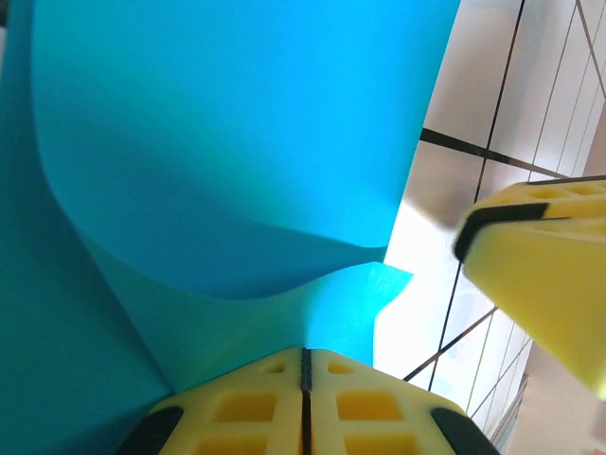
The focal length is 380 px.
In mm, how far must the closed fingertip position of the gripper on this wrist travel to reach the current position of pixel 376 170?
54

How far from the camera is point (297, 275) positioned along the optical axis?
0.087 meters

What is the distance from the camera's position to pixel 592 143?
17.89 inches

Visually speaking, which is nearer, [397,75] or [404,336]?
[397,75]

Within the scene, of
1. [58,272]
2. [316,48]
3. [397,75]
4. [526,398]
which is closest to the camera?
[58,272]

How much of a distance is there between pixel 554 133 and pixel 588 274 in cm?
24.1

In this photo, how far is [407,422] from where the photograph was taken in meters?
0.060

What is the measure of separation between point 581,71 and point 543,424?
0.530m

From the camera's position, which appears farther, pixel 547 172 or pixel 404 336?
pixel 547 172

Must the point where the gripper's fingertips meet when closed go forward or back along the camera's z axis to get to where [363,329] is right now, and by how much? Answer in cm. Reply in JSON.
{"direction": "forward", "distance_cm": 2.2}

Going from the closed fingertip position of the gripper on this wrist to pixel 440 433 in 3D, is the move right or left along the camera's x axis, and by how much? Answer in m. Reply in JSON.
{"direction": "right", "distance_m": 0.020}

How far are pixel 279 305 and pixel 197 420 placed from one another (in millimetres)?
29

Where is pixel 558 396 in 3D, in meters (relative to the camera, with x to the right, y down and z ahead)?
(0.384, 0.249, 0.553)

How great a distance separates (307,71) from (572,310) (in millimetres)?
76

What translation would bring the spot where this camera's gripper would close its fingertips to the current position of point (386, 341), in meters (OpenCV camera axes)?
(0.030, 0.007, 0.044)

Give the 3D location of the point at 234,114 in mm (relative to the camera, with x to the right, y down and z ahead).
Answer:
(-11, -20, 64)

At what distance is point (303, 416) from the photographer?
66 millimetres

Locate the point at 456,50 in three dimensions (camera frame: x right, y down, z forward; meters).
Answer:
(0.051, -0.058, 0.121)

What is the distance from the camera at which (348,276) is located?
103mm

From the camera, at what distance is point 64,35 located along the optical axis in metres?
0.044

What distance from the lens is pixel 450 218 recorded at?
0.154m

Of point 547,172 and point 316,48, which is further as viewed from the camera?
point 547,172

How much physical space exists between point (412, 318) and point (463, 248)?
5.1 cm

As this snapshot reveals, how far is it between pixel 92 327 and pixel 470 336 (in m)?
0.228

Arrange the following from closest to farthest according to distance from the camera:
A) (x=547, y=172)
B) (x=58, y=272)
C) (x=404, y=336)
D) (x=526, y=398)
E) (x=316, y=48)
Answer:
(x=58, y=272), (x=316, y=48), (x=404, y=336), (x=547, y=172), (x=526, y=398)

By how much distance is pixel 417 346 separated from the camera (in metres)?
0.162

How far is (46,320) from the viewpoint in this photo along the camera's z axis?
49mm
